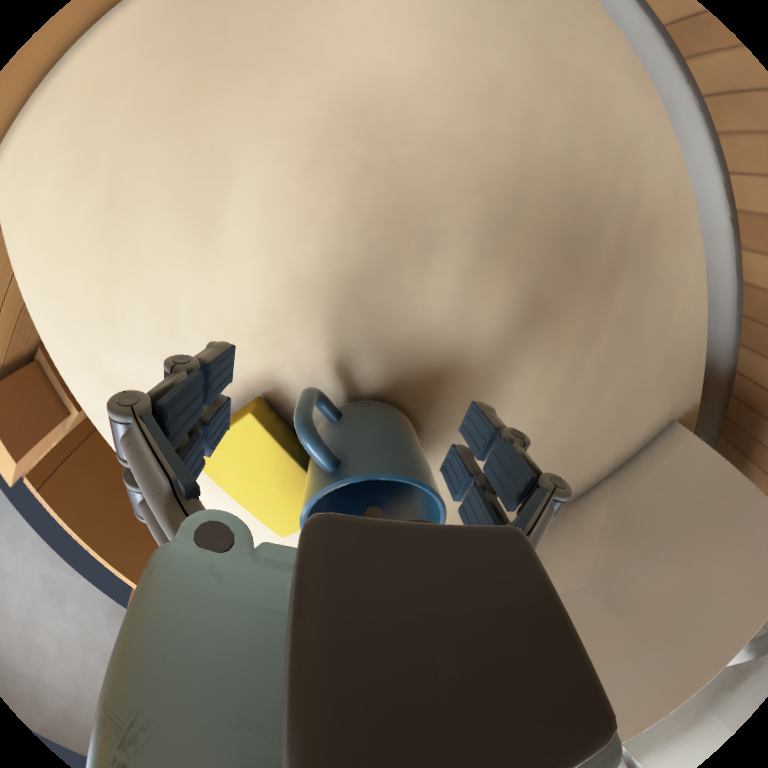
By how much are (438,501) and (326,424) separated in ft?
0.32

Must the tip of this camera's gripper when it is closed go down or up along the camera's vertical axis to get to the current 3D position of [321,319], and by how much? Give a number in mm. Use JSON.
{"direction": "up", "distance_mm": 61}

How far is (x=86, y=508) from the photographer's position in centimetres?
41.6

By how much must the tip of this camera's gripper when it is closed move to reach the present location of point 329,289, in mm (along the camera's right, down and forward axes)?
(-19, -80, 46)

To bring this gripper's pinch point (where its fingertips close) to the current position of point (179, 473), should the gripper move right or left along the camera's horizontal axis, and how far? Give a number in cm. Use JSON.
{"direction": "left", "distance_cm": 2.7}

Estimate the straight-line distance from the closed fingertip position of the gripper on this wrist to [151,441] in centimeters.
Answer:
9.9

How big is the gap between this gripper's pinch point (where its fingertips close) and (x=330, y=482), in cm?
3.7

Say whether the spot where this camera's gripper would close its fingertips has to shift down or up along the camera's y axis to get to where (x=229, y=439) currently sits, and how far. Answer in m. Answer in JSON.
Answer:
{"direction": "down", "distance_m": 0.026}

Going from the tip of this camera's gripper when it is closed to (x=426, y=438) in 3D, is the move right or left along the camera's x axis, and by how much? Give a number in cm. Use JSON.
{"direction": "right", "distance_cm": 5.5}

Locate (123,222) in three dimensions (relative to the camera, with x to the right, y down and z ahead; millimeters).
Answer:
(-204, -126, 145)

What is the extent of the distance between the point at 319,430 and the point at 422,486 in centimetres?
9.7

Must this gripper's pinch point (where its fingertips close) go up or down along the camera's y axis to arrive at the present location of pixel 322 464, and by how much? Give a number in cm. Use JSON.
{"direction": "down", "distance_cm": 2.8}

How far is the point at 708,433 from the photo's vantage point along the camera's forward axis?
0.42 meters

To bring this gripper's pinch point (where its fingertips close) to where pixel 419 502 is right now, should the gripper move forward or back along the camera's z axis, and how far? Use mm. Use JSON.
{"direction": "forward", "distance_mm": 60}

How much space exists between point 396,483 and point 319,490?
0.11 meters

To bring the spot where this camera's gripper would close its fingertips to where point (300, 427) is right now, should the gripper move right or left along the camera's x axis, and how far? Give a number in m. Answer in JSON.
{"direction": "left", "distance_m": 0.025}

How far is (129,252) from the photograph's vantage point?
6.17 inches

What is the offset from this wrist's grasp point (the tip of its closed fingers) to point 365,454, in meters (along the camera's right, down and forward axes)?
(0.008, 0.024, 0.016)

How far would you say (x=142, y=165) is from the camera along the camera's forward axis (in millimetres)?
129

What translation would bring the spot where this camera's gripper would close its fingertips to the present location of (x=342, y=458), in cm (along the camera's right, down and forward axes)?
(-0.5, 2.6, 1.7)
